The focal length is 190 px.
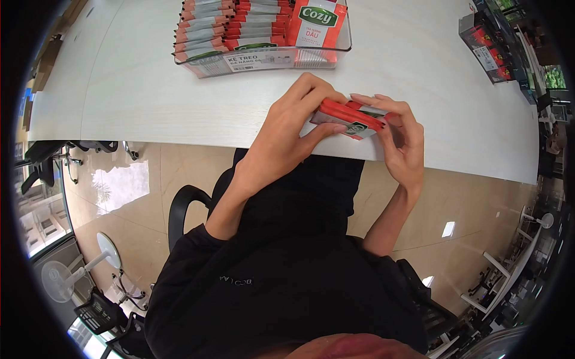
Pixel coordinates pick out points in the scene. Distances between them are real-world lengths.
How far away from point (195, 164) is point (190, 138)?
0.859m

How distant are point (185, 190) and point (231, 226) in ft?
0.876

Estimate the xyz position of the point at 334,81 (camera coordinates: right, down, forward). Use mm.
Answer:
(54, -121, 239)

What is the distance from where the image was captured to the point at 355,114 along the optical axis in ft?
0.615

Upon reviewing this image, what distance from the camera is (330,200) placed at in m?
0.480

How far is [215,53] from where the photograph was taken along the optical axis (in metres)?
0.161

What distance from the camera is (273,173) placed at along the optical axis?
20.7cm

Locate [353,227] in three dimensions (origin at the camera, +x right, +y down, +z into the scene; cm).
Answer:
(36.3, 39.0, 109.9)

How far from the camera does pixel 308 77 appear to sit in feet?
0.611

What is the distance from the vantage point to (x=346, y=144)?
0.252 metres

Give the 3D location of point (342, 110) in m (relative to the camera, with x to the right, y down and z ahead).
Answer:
(0.049, -0.060, 0.186)

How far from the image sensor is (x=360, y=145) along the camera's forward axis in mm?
255

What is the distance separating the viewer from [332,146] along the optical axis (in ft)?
0.819

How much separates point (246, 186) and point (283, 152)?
0.217 feet

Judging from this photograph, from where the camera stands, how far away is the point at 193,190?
0.474 meters
